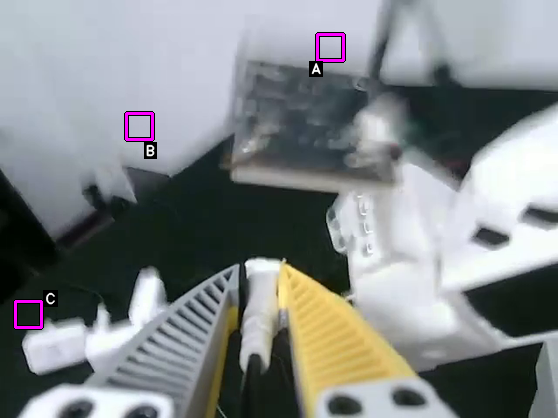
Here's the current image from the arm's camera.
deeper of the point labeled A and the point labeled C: point labeled A
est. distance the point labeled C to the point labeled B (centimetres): 62.1
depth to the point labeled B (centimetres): 96.3
